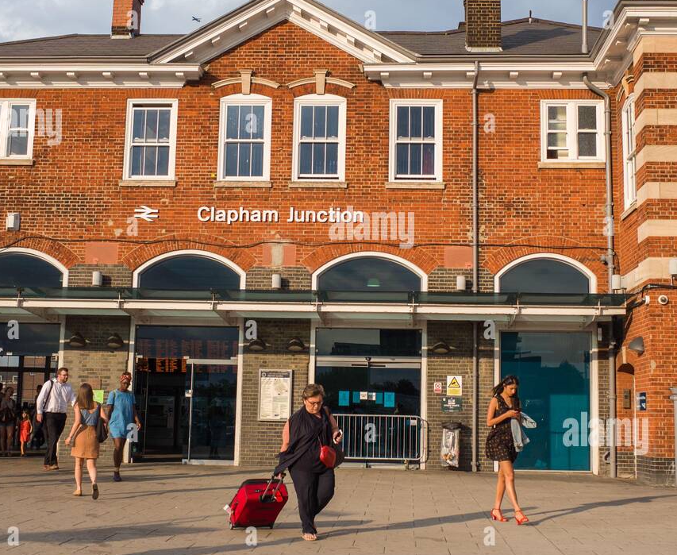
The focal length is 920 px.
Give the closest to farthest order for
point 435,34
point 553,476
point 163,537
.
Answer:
point 163,537 < point 553,476 < point 435,34

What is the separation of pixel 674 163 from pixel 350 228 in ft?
21.2

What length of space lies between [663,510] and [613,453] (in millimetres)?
5122

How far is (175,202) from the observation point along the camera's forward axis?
1944 centimetres

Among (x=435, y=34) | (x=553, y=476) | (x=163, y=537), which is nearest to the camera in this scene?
(x=163, y=537)

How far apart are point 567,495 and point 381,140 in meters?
8.32

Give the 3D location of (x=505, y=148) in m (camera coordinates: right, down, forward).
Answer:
(3.47, -2.70, 19.10)

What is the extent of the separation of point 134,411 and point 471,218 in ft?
25.8

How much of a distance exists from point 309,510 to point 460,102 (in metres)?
11.5

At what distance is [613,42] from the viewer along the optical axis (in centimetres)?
1734

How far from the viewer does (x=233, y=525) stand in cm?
1063

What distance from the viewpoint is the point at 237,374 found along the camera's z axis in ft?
62.2

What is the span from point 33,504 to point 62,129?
987 centimetres

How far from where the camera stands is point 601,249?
18673 millimetres

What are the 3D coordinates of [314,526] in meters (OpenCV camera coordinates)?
(-0.26, 2.79, 10.41)

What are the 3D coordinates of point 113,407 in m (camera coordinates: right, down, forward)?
(-3.86, 2.24, 16.09)

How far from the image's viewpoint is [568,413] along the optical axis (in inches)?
724

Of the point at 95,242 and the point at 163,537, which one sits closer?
the point at 163,537

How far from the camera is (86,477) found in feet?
52.6

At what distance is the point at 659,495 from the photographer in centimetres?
1463

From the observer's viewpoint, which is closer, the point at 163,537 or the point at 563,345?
the point at 163,537

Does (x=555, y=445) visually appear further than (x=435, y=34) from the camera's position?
No

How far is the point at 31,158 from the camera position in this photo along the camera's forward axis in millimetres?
19917
